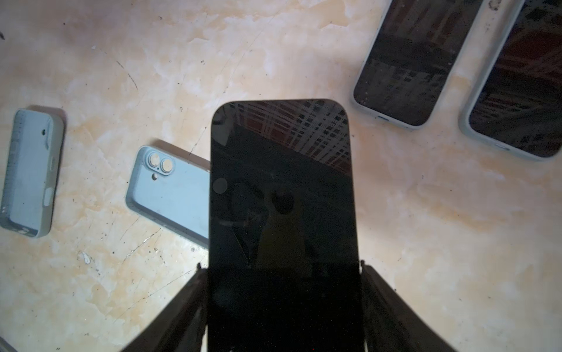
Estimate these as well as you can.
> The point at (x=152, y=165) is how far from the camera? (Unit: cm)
23.1 cm
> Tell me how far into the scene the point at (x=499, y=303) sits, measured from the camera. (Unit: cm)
16.9 cm
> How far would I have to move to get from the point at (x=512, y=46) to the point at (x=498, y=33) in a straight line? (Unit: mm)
21 mm
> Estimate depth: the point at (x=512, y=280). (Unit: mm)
168 mm
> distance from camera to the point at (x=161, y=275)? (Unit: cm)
22.6 cm
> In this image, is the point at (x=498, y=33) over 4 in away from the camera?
Yes
